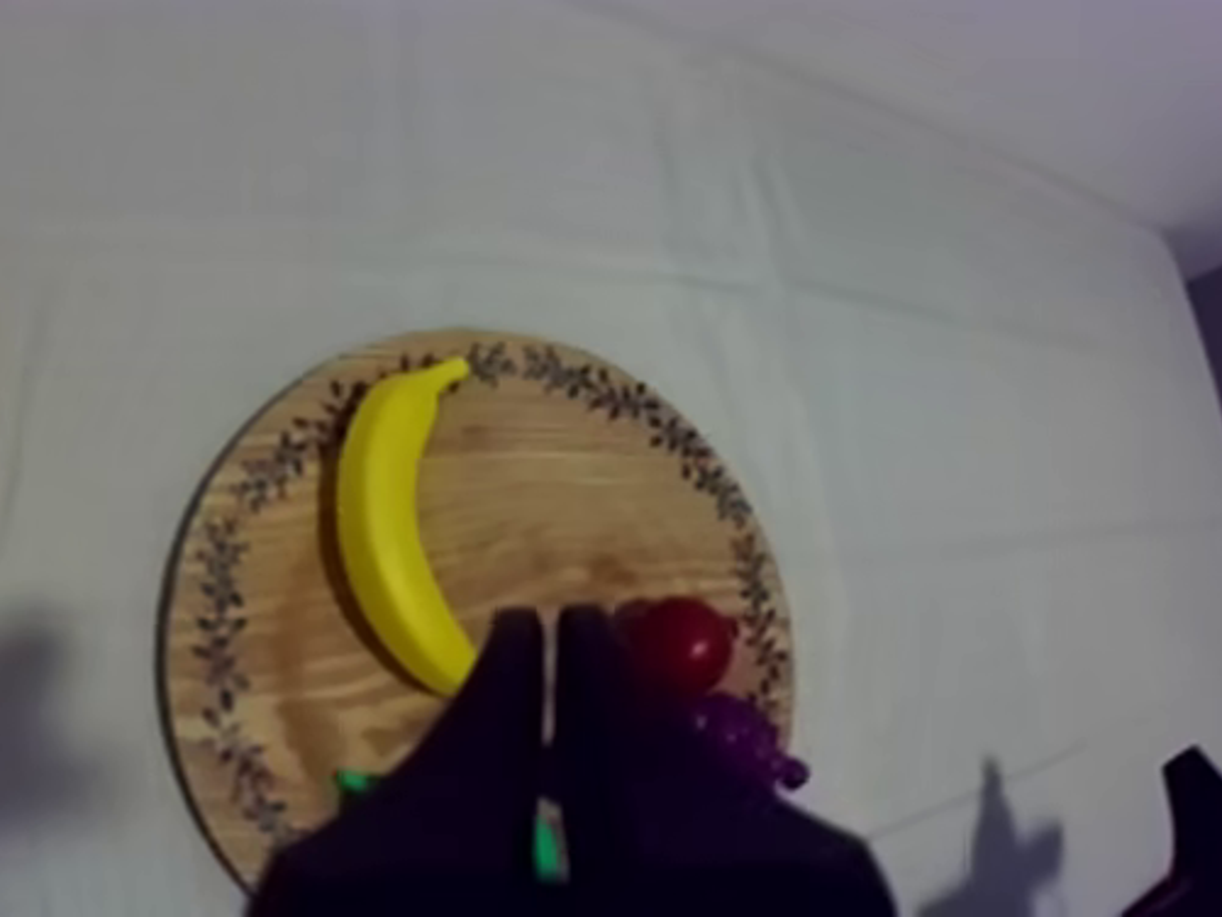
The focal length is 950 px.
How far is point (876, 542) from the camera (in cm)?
57.6
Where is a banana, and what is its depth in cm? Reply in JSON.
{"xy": [386, 518], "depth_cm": 38.8}
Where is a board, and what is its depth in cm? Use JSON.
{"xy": [547, 467], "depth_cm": 47.4}
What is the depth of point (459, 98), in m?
0.522
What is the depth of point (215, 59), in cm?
45.5
